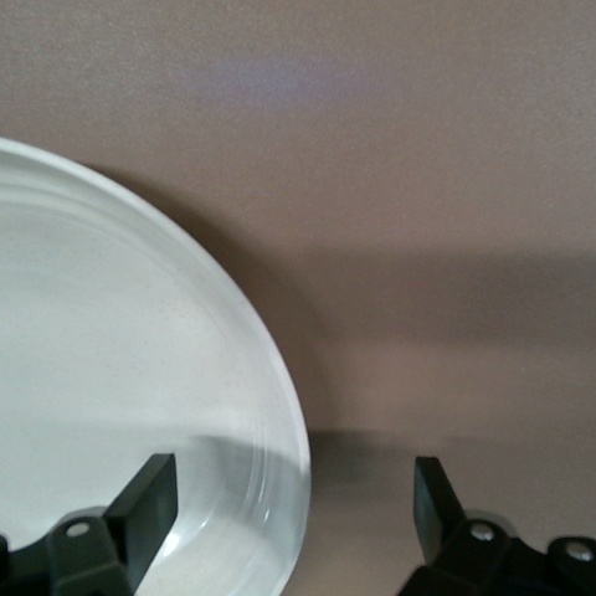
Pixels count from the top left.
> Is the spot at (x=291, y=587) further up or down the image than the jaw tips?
down
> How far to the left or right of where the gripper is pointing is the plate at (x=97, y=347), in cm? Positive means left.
6.8
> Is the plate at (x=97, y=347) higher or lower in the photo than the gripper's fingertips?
higher
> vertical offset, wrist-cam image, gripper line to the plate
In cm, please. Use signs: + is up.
4.4
